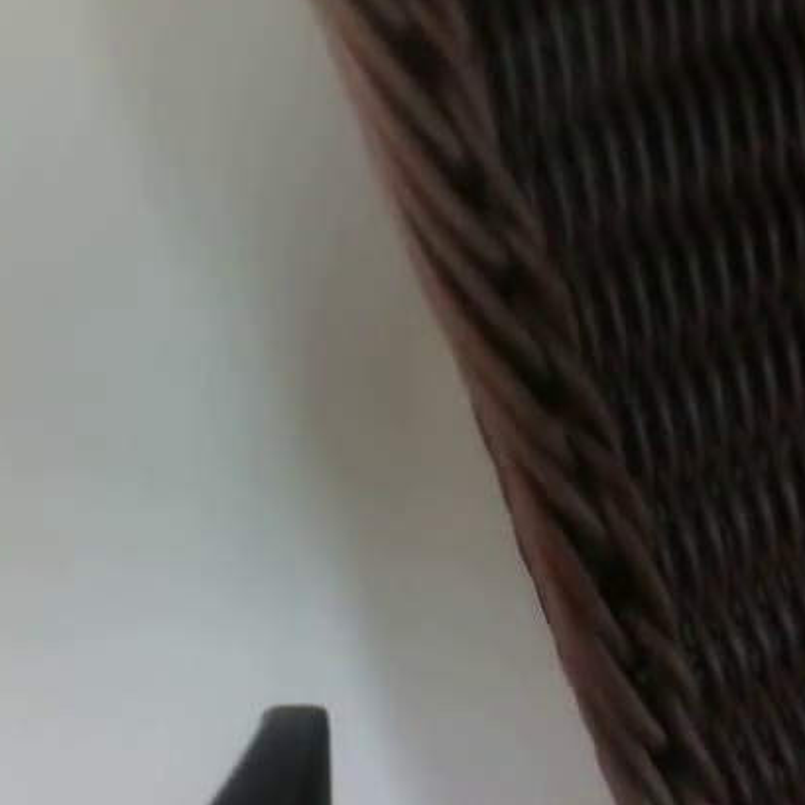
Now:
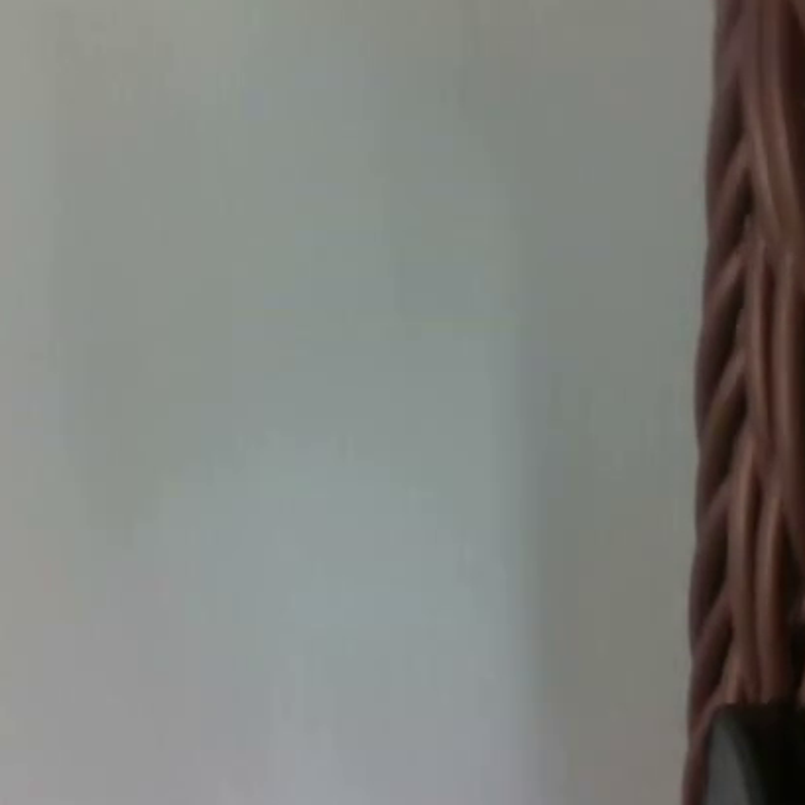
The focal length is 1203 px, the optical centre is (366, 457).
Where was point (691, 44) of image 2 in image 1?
out of view
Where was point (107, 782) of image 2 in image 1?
out of view
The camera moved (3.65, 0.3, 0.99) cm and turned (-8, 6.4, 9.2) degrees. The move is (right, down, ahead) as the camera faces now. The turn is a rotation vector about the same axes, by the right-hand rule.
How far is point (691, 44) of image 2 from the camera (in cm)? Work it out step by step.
Match in image 1: out of view, so can't triangulate
Depth ≈ 27.4 cm
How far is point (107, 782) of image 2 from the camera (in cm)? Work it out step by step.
Match in image 1: out of view, so can't triangulate
Depth ≈ 23.3 cm
